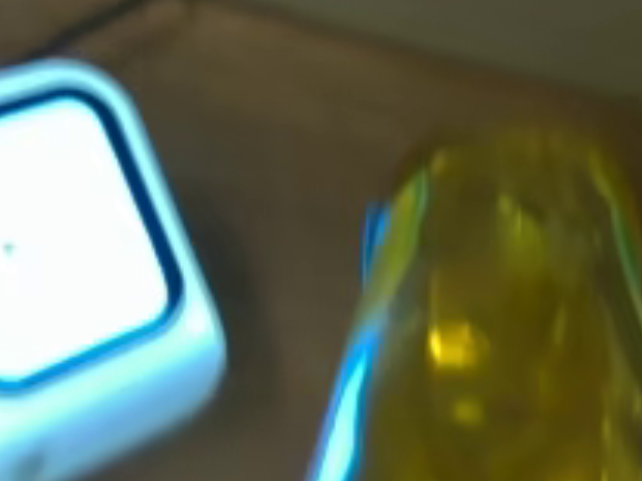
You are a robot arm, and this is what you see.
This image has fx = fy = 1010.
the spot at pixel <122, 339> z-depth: 33 cm
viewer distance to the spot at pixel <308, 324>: 43 cm
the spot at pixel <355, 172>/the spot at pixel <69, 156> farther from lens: the spot at pixel <355, 172>
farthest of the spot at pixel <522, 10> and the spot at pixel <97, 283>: the spot at pixel <522, 10>
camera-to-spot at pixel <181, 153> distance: 44 cm
